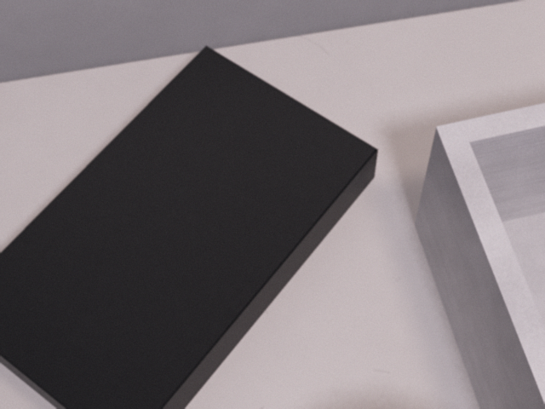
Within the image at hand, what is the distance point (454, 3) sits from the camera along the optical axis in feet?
1.926

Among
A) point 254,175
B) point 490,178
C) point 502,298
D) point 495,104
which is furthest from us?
point 495,104

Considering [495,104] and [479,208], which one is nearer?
[479,208]

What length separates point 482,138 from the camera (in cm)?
33.6

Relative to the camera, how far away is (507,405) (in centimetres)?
32.8

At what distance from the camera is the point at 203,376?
0.364m

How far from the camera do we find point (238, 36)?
0.577 metres

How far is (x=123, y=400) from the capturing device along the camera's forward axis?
345 millimetres

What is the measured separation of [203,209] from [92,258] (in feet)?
0.159

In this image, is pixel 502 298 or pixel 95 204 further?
pixel 95 204

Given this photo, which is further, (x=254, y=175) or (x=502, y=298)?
(x=254, y=175)

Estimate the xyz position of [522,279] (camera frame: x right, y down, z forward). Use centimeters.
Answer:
(8.2, 2.5, 30.9)

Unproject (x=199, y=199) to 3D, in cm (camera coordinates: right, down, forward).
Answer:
(-3.0, -0.2, 38.6)

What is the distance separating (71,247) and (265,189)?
0.081 m

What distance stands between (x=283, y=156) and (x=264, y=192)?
1.9 centimetres

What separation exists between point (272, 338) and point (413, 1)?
0.915 ft

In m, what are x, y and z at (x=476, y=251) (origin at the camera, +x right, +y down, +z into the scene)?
(0.070, 0.016, 0.324)

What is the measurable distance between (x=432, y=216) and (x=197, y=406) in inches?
4.65

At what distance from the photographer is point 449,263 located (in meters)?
0.363

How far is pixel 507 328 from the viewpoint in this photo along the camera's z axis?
30.8 centimetres

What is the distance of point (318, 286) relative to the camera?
0.392 m

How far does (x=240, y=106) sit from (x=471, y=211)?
127 mm

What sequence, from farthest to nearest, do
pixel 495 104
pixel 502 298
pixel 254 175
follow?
pixel 495 104
pixel 254 175
pixel 502 298
